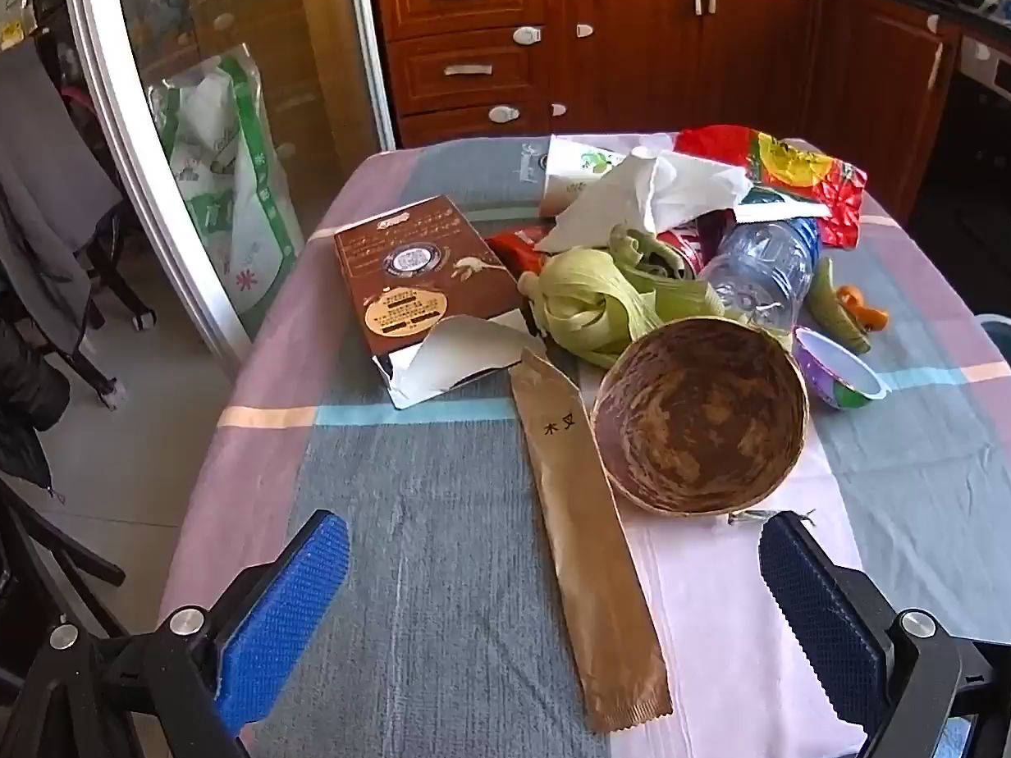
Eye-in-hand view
For a 6.2cm opening, is the long brown paper sleeve located at (588, 543) narrow enough? Yes or no? yes
From where this photo was taken, how far away is the checked tablecloth located at (436, 543)? Report lengths in cm. No need to be exact. ~23cm
If you stretched a string from the checked tablecloth located at (436, 543) straight to the red wrapper located at (806, 174), how long would it be? Report lengths in cm. No need to be exact. ~40cm
Estimate how far from the lens the torn brown carton located at (424, 276) is. Report lengths in cm. No need to be exact. ~33cm
